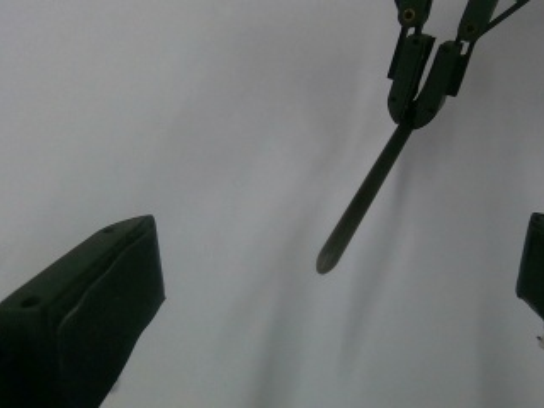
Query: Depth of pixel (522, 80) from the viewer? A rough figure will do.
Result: Roughly 0.26 m.
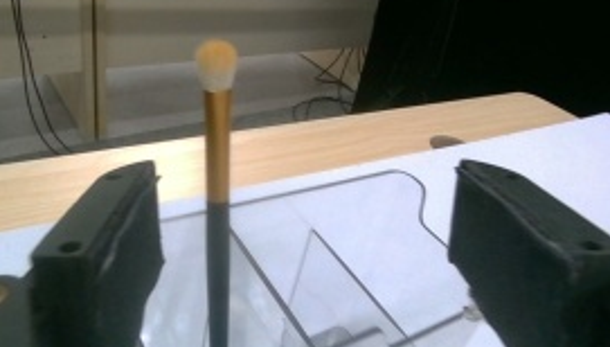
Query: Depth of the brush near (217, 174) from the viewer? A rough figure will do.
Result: Roughly 0.15 m.
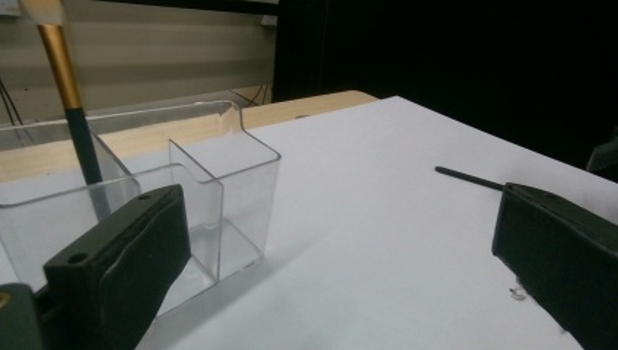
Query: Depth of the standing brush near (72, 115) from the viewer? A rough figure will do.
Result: Roughly 0.15 m.
